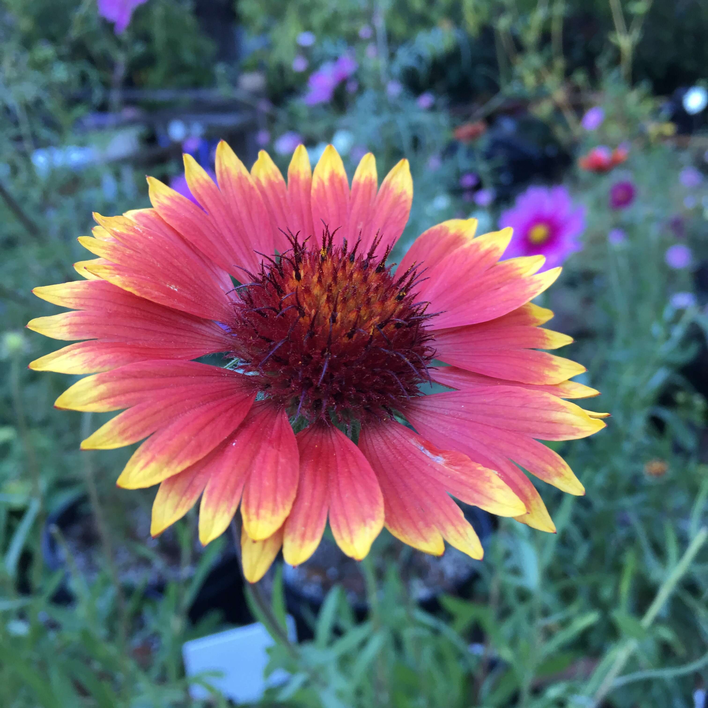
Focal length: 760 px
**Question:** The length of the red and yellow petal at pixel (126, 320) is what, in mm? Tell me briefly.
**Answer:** Around 24 mm long.

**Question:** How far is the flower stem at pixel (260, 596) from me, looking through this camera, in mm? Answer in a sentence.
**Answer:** I'd estimate 94 mm.

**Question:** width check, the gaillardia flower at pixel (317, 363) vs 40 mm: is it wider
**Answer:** yes

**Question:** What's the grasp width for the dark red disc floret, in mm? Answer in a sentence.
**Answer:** That'd be about 27 mm.

